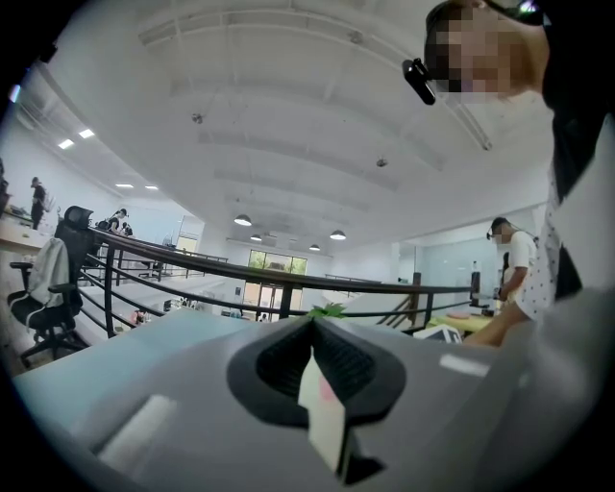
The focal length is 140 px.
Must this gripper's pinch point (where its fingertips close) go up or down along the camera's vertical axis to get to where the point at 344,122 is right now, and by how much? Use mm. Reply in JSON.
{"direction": "up", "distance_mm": 2391}

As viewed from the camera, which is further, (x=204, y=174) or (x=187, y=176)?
(x=204, y=174)

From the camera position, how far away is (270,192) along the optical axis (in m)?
4.947

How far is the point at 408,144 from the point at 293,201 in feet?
13.547

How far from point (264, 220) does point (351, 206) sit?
3.901 metres

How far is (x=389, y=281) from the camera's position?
4156 mm

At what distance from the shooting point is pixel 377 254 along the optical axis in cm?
487.3

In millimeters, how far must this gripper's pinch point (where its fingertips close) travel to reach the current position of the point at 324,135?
3498

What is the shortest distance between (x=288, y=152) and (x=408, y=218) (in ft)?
12.113

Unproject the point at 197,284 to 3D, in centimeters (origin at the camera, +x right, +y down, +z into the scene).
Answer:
(-368.9, 131.5, 394.4)

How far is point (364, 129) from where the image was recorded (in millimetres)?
2297

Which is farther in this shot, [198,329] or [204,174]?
[204,174]

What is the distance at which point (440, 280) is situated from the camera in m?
3.891

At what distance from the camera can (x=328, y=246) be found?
7.143 metres

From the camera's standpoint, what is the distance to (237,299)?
7418mm

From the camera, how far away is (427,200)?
119.49 inches

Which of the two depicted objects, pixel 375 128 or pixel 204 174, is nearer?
pixel 375 128

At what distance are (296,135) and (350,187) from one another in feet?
7.527

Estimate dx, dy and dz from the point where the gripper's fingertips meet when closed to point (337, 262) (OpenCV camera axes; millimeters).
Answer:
(1342, 840, 6934)

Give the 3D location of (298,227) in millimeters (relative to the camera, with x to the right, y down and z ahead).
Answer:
(-575, -838, 6839)

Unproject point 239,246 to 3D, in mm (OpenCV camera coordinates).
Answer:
(-3406, 82, 6572)

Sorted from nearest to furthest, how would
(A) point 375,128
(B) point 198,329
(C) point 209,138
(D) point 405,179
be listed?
(B) point 198,329 → (A) point 375,128 → (C) point 209,138 → (D) point 405,179

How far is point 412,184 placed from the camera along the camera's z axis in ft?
11.504

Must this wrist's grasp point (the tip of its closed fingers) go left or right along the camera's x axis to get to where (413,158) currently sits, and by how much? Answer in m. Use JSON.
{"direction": "right", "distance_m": 2.380}

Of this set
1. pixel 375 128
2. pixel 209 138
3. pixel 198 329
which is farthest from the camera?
pixel 209 138

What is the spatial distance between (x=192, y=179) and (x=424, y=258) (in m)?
8.117

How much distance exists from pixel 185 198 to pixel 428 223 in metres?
6.509
